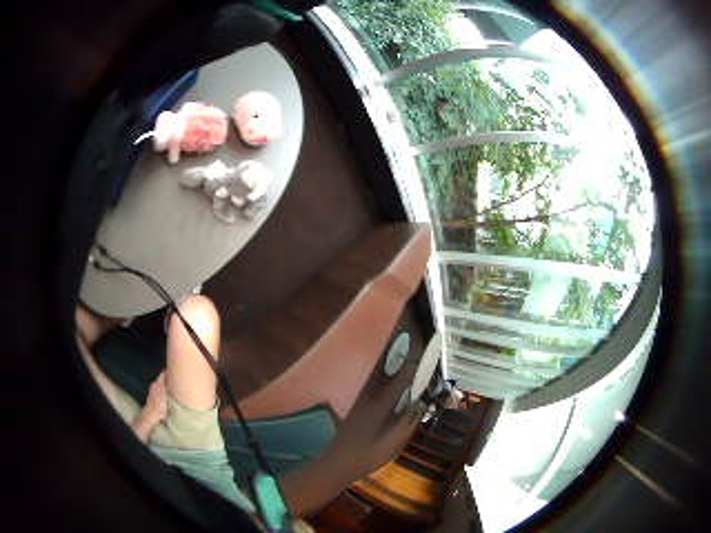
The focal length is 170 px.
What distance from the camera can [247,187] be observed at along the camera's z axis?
0.335 meters

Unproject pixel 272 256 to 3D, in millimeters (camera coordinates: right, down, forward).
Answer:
(-477, -2, 839)

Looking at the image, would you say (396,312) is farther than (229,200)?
Yes

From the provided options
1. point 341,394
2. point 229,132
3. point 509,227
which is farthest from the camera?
point 509,227

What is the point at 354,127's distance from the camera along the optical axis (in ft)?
3.436

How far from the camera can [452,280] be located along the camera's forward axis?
6.992 feet

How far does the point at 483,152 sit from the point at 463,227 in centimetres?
81.8

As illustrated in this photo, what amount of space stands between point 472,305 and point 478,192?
1.768m

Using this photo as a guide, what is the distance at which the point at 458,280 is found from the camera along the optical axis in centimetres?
207.9

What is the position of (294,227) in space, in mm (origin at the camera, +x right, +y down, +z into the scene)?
(-383, -169, 921)

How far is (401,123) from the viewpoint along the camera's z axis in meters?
1.161

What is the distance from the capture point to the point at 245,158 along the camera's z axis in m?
0.319

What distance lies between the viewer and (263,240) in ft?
2.626

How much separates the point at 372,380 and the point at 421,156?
7.674 ft

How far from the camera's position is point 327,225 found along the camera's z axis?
1.080 meters

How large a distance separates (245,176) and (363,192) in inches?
41.96

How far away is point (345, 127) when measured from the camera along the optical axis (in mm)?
1097

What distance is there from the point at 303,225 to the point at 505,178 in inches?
64.40

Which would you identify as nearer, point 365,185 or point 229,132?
point 229,132

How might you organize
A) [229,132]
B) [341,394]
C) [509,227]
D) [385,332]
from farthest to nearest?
[509,227] → [385,332] → [341,394] → [229,132]

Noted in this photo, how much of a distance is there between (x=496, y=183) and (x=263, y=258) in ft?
6.028

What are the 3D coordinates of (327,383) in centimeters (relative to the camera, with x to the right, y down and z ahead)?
(-14.0, 53.6, 59.6)

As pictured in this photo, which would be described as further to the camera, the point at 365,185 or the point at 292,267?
the point at 365,185
